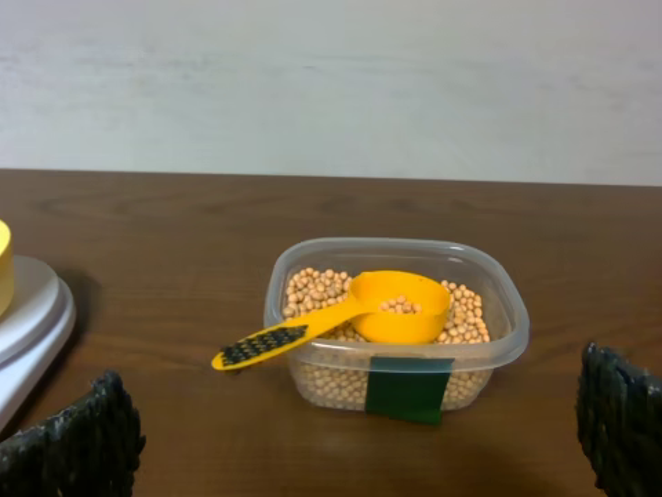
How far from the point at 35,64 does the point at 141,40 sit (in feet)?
0.446

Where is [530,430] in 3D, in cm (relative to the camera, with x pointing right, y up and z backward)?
(12.8, -11.7, -28.4)

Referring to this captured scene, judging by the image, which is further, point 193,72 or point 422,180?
point 422,180

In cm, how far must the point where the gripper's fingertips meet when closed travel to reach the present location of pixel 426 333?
18.2

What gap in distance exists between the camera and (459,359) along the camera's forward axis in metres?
0.242

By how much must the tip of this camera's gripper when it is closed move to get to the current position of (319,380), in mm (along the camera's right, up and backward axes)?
(-9, -44, -173)

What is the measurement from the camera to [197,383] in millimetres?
310

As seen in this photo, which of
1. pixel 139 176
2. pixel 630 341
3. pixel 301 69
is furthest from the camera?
pixel 139 176

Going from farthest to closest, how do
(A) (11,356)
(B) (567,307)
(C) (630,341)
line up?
(B) (567,307) → (C) (630,341) → (A) (11,356)

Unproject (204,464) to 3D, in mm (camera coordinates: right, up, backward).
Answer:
(-73, -125, -259)

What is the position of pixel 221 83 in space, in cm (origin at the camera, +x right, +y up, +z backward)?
(-13.6, 20.4, -55.5)

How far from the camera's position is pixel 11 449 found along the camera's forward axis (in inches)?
2.80

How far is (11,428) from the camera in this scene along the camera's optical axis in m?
0.274

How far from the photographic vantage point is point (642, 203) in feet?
1.905

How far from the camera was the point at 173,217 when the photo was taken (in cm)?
50.8

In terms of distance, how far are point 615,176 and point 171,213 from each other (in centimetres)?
60.0

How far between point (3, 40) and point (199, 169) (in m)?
0.261

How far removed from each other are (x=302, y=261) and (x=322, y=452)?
125mm

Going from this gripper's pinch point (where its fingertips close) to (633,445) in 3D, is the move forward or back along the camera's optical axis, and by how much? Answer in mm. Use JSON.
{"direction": "back", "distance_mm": 24}

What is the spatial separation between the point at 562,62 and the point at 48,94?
64.0 centimetres

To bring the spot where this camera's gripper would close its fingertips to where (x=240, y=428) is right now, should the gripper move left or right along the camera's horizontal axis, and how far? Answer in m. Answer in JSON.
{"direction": "left", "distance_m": 0.058}

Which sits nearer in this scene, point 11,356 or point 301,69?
point 11,356

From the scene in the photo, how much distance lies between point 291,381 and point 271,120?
0.373 m

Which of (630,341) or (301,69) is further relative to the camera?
(301,69)

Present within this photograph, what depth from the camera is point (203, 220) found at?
507 millimetres

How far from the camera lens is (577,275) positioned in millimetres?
433

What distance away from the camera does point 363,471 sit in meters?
0.258
